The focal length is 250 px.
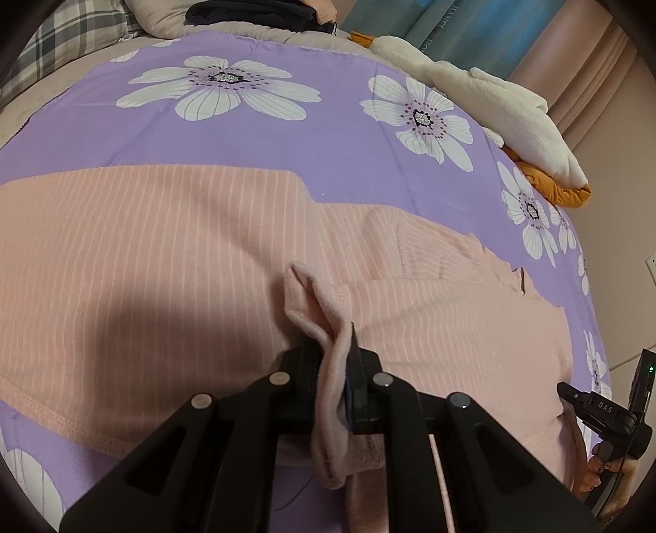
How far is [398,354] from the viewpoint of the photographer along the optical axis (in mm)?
116

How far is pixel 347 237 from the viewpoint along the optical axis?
14.8cm

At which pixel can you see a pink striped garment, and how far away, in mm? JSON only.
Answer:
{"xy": [163, 254], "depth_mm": 92}

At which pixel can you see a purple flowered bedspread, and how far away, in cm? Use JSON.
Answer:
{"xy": [328, 135], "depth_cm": 22.7}

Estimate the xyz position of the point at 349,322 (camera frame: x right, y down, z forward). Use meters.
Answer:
(0.008, 0.022, 0.098)

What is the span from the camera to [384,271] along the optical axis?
5.70 inches

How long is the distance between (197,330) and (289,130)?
19.1 centimetres

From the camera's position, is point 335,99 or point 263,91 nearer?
point 263,91

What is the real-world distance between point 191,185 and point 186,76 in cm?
22.8

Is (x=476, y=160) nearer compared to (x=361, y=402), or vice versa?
(x=361, y=402)

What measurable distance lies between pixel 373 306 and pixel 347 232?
49 mm

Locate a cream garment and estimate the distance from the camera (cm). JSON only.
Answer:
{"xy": [492, 102], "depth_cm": 43.1}

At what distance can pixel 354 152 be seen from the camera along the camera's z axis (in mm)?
228

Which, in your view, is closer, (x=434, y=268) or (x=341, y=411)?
(x=341, y=411)

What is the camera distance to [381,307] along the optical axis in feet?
0.42

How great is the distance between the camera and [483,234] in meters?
0.26

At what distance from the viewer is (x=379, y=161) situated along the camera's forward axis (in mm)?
241

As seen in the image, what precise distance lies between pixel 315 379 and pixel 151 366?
6.3 centimetres

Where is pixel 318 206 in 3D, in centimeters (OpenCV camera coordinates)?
(-0.6, -3.9, 15.5)

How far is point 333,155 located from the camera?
0.679 ft

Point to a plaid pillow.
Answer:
[61, 37]
